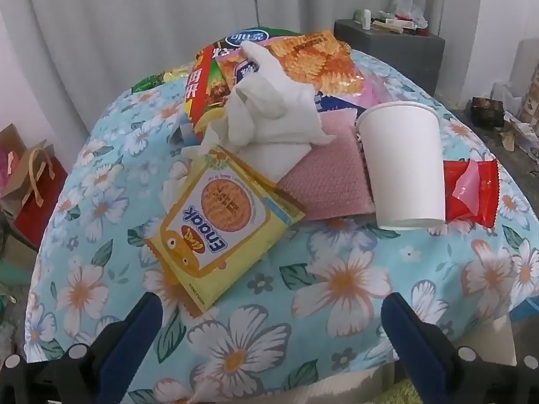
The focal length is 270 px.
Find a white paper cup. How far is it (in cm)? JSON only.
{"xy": [403, 165], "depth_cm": 16.0}
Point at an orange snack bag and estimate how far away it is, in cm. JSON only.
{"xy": [318, 58], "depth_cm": 25.0}
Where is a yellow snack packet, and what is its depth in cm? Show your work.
Position in the image: (215, 231)
Endpoints: (169, 268), (260, 176)
Size in pixels = √((260 − 169)² + (268 − 176)²) = 129 px
Actual size ≈ 9.6 cm
Distance = focal length × actual size / size in pixels = 270 × 9.6 / 129 = 20.1 cm
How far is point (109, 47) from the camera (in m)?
0.802
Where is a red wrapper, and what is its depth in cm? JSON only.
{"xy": [471, 191], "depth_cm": 17.8}
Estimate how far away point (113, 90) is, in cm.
96.4
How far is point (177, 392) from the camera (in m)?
0.144
